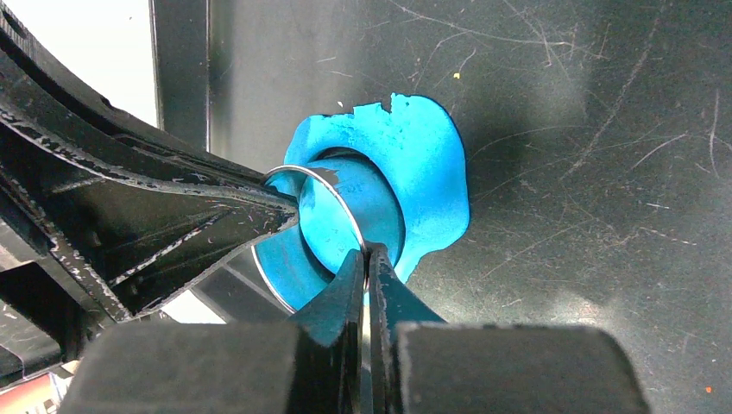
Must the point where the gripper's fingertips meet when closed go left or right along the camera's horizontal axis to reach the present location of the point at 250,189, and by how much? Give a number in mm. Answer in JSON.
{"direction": "left", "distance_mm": 48}

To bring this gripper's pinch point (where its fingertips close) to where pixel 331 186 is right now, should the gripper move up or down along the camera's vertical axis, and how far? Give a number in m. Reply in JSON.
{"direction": "up", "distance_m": 0.026}

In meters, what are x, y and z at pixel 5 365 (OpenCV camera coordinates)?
(-0.111, 0.049, 0.112)

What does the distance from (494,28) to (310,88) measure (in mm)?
88

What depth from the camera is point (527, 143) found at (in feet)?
0.42

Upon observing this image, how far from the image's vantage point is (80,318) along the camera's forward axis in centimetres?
12.4

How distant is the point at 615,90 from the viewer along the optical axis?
4.34 inches

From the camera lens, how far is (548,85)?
12.0cm

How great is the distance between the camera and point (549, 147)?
0.12 meters

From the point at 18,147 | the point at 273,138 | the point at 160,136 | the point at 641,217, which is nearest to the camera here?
the point at 18,147

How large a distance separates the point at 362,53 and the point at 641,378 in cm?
16.1

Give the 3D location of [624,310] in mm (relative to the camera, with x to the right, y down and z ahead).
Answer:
(87, 35, 124)

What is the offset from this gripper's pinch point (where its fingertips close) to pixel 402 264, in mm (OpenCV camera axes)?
(16, 8, 21)

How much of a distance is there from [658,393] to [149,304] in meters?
0.19

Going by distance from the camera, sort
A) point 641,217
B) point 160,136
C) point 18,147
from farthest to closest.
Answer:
point 160,136 → point 641,217 → point 18,147

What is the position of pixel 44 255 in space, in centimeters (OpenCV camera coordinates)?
(-8.9, 1.4, 10.1)

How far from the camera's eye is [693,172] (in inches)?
4.12

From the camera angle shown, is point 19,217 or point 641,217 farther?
point 641,217

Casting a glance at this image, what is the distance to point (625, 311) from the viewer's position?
0.12 meters

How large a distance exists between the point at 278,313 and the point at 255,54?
0.16 meters

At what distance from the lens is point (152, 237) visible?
0.14 m

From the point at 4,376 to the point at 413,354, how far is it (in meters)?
0.15

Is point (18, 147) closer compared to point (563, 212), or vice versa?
point (18, 147)

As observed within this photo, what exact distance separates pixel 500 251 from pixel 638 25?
0.273ft

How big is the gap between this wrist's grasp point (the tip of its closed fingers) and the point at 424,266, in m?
0.03

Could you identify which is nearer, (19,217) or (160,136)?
(19,217)

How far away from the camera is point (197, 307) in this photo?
0.30 meters
